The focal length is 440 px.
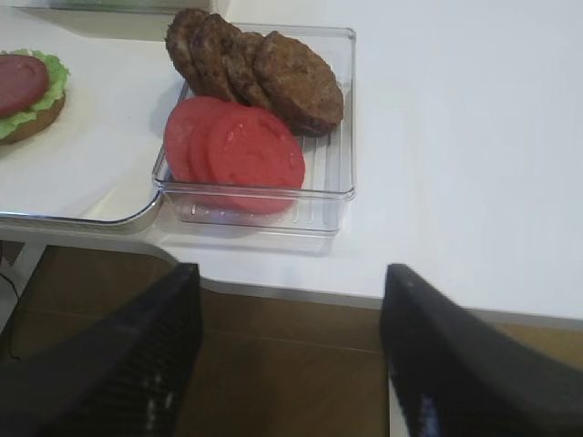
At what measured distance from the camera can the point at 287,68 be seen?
0.354 m

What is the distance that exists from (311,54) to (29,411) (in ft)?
1.223

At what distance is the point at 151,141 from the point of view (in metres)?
0.371

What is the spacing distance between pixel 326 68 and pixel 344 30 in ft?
0.121

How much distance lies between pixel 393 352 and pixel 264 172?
21.8 centimetres

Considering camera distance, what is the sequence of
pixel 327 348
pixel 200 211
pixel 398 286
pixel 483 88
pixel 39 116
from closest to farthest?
1. pixel 398 286
2. pixel 200 211
3. pixel 39 116
4. pixel 483 88
5. pixel 327 348

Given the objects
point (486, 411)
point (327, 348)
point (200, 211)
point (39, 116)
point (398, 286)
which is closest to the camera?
point (486, 411)

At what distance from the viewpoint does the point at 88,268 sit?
1.171 m

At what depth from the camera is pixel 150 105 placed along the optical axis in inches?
15.65

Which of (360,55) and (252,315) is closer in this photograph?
(360,55)

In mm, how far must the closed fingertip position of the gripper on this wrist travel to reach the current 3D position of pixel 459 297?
201

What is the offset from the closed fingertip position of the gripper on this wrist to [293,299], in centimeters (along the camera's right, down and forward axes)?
(0.0, 3.9, 18.0)

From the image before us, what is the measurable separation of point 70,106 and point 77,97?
0.042ft

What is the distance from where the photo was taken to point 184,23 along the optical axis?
343mm

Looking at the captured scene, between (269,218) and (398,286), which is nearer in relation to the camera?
(398,286)

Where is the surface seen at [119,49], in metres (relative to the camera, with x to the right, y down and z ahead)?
(-0.174, -0.155, 0.448)

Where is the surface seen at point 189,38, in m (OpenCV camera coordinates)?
(-0.079, -0.127, 0.340)

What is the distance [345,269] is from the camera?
0.301 meters

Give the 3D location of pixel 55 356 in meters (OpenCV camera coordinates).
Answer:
(-0.038, 0.024, 0.071)

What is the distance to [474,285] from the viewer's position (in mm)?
294

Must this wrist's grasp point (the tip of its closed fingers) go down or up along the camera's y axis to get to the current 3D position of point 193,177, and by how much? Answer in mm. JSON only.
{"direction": "up", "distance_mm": 43}

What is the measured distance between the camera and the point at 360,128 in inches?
15.08

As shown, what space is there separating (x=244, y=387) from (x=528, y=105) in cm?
84.0

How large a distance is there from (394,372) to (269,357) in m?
0.978

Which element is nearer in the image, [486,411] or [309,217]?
[486,411]

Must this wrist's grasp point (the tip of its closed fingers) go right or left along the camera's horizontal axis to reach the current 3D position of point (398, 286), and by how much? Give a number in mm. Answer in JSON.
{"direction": "right", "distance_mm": 26}

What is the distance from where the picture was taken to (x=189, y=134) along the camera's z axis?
301 millimetres
